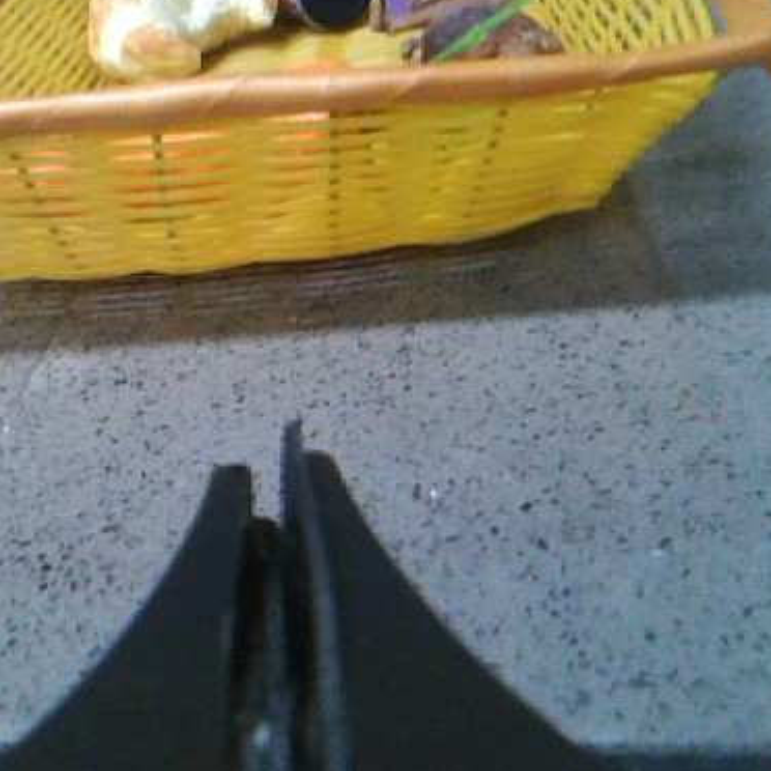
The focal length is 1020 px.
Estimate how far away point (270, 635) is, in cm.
9.2
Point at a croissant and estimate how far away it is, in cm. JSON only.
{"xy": [160, 13], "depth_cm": 47.6}
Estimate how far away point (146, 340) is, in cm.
30.4
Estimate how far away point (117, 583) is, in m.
0.22
